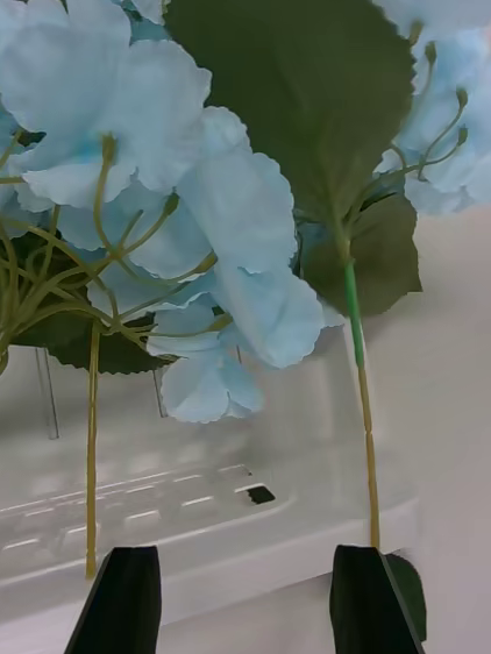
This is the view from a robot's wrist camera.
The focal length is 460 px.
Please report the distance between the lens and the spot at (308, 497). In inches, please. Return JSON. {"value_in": 7.5}
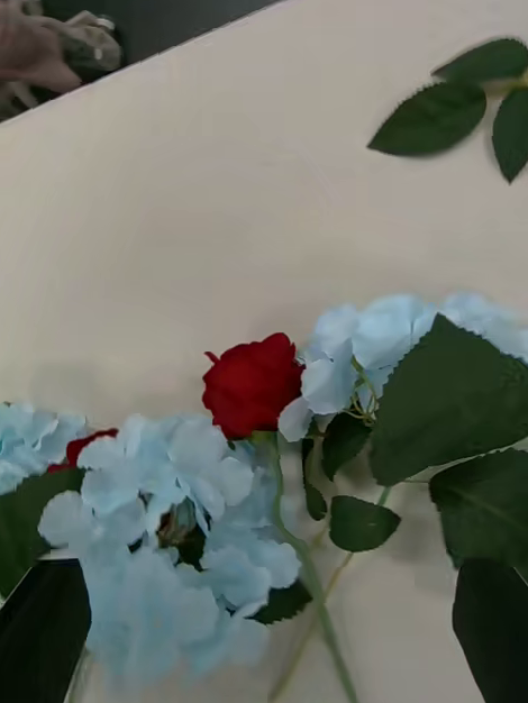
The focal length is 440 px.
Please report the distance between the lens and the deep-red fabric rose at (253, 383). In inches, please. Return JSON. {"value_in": 10.9}
